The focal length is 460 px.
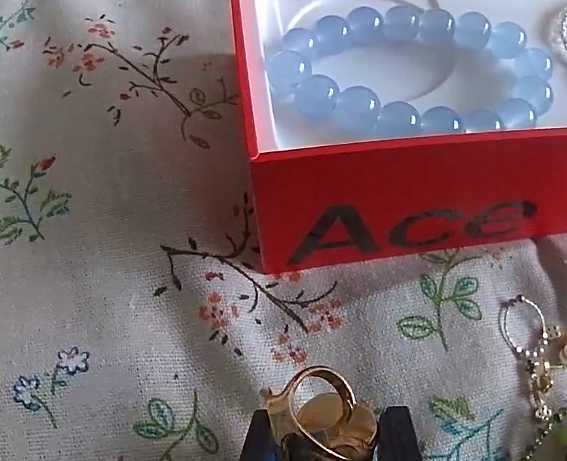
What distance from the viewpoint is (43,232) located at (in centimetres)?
15.8

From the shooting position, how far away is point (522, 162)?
0.123 meters

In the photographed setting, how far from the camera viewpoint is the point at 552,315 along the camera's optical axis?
15.3 cm

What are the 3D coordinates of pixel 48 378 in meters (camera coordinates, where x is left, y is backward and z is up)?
(0.063, -0.135, -0.038)

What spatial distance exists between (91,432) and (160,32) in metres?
0.147

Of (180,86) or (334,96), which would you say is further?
(180,86)

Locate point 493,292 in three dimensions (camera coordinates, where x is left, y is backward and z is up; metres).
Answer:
(-0.062, -0.155, -0.018)

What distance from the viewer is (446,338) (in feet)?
0.487

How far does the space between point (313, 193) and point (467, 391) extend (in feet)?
0.226

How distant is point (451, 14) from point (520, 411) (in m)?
0.124

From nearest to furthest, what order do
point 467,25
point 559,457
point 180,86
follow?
point 559,457
point 467,25
point 180,86

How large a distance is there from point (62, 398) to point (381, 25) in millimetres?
137

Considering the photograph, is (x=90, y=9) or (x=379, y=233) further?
(x=90, y=9)

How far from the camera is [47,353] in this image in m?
0.139

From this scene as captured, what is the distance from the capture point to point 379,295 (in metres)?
0.153

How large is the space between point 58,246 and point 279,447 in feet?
0.300

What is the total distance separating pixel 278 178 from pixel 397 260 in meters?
0.058

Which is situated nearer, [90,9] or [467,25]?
[467,25]

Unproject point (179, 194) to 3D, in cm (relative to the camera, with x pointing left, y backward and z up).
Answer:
(3.1, -16.6, 1.1)

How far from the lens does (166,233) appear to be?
0.520ft

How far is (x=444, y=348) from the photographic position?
5.79 inches

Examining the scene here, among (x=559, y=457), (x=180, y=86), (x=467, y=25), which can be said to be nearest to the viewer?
(x=559, y=457)

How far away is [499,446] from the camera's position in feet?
0.437
